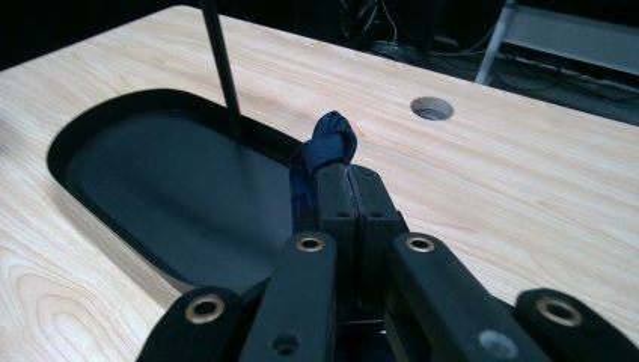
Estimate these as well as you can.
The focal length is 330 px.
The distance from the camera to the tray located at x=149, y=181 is 30.7 centimetres.
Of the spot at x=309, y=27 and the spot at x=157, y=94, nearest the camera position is the spot at x=157, y=94.
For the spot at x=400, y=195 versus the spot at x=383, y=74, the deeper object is the spot at x=383, y=74.
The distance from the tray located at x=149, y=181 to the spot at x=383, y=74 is 31.3 centimetres.
